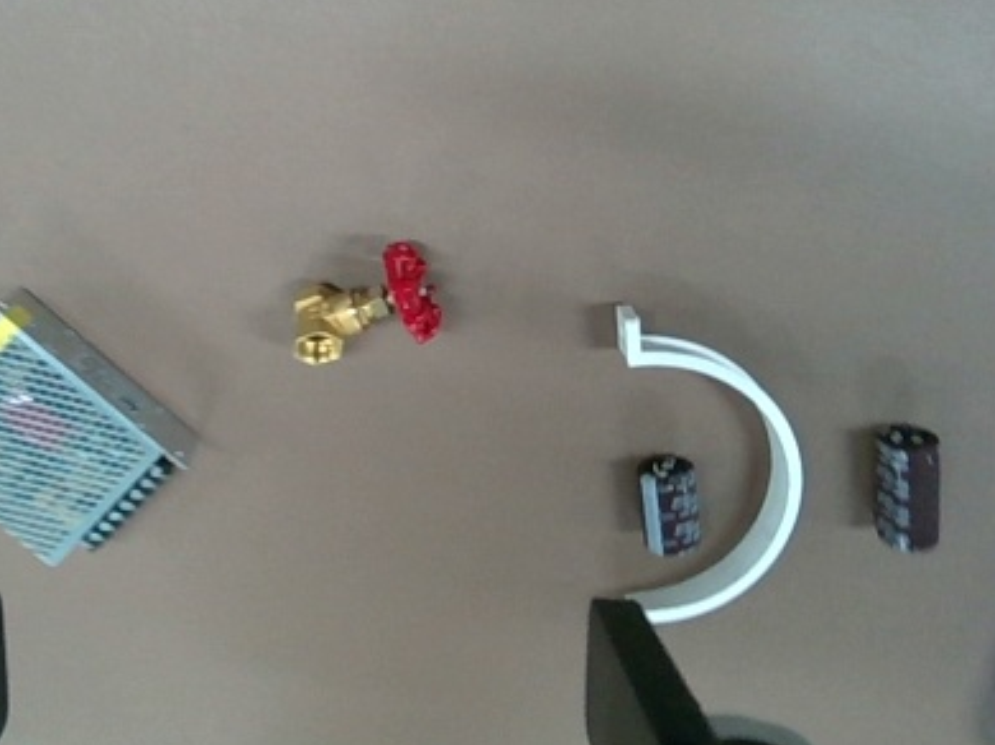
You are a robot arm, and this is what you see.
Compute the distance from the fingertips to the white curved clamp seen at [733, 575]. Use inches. ~17.7 inches
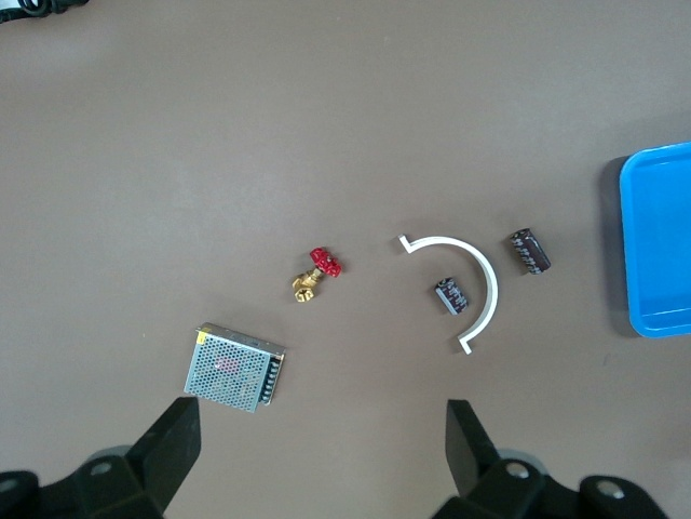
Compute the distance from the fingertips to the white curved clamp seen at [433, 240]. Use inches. ~17.7 inches
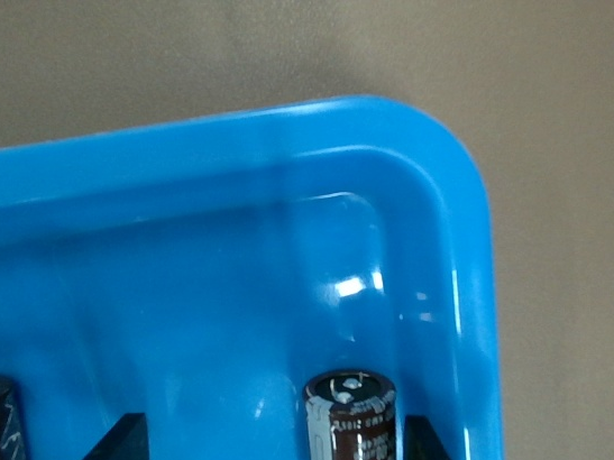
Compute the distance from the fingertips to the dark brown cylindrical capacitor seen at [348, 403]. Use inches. ~1.9 inches
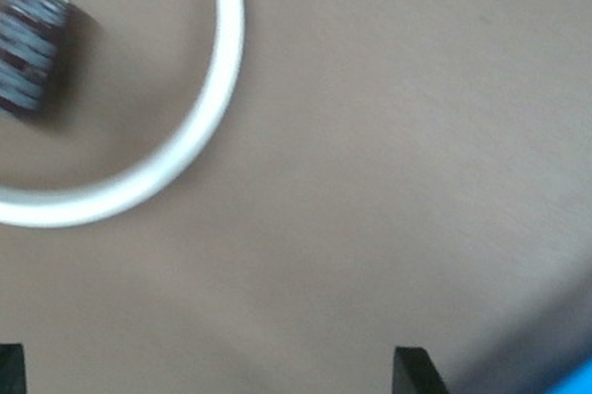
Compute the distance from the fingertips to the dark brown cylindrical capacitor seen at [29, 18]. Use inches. ~5.5 inches
